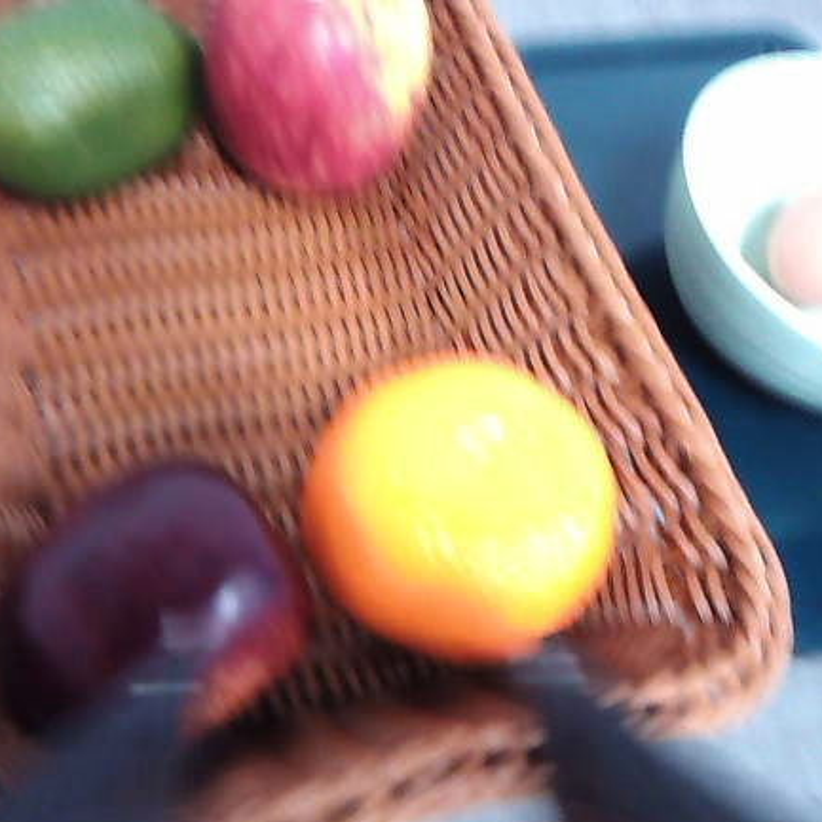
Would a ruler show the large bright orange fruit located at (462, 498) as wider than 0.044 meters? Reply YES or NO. YES
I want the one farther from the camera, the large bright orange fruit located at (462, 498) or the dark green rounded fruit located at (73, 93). the dark green rounded fruit
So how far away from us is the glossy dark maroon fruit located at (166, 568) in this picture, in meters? The camera is 0.172 meters from the glossy dark maroon fruit located at (166, 568).
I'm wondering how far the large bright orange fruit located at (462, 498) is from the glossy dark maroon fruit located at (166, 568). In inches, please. It comes to 2.6 inches.
